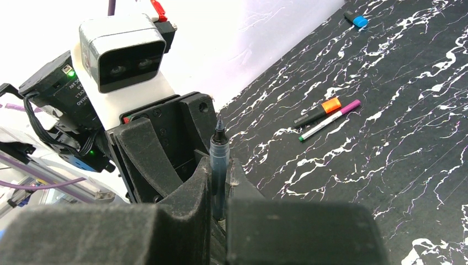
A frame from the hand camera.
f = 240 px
Which direction, left or right, do you sweep the orange-capped black marker @ [330, 105] to get it farther from the gripper, as the camera sees it?
a: left
b: right
-> b: right
Which direction in the picture, right or left, would the orange-capped black marker @ [330, 105] travel if it were pushed directly away from the gripper?
a: left
b: right
-> b: right
